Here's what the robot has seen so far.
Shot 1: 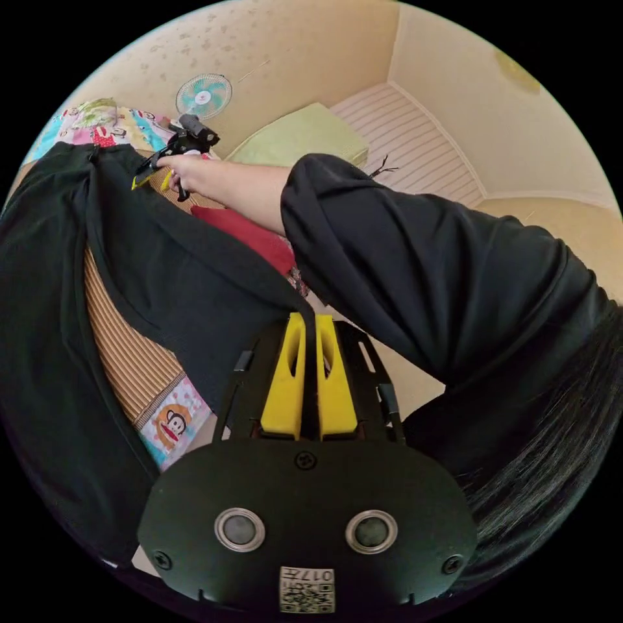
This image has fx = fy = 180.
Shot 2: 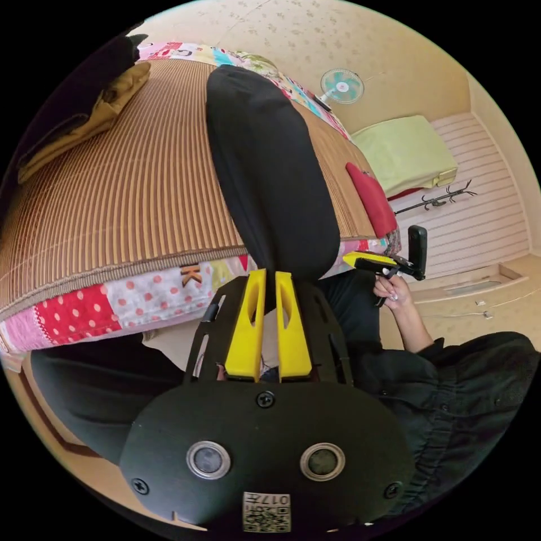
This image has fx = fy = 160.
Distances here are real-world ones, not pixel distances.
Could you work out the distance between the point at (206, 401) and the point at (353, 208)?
The estimated distance from the point at (353, 208) to the point at (206, 401) is 63.7 cm.
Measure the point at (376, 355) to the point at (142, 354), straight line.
The straight-line distance between the point at (376, 355) and the point at (142, 354) is 49.9 cm.
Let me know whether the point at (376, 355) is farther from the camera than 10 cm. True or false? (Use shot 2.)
True.
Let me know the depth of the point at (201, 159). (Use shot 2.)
The camera is separated from the point at (201, 159) by 19.1 cm.
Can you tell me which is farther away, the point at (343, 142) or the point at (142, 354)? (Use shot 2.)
Comparing the point at (142, 354) and the point at (343, 142), the more distant object is the point at (343, 142).
